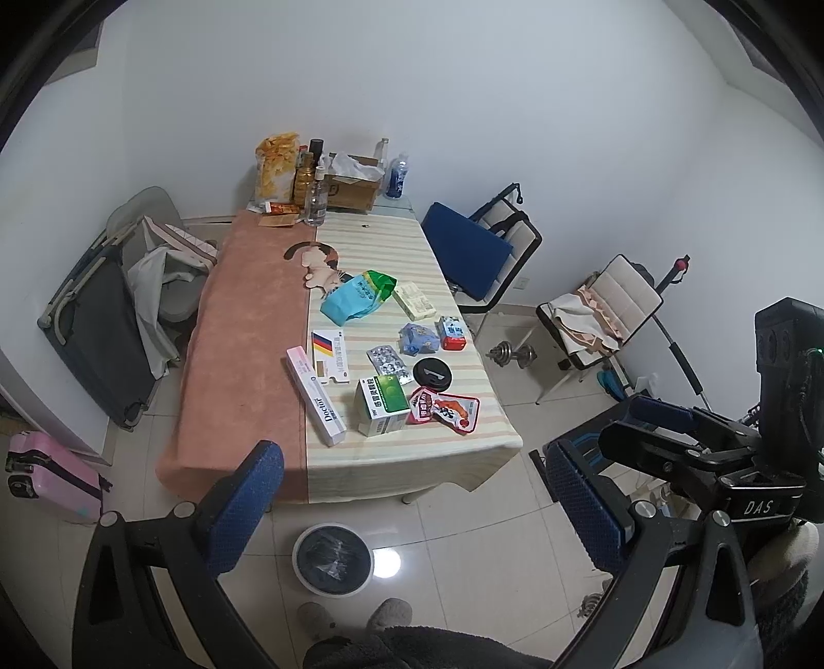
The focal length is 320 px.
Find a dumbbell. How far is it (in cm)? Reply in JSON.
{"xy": [509, 354], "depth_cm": 169.4}
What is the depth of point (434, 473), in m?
0.605
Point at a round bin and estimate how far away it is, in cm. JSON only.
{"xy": [333, 559], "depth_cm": 79.6}
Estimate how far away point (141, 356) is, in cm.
97.0
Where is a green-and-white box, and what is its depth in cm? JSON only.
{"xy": [383, 404], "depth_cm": 51.4}
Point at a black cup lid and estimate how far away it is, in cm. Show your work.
Position in the image: (432, 371)
Endpoints: (414, 365), (451, 382)
Size in pixels = √((451 − 414)² + (382 − 365)²) = 41 px
Physical size ≈ 8.5 cm
Depth = focal length × physical size ÷ size in pixels = 320 × 8.5 ÷ 41 = 66.3 cm
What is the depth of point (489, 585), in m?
1.000
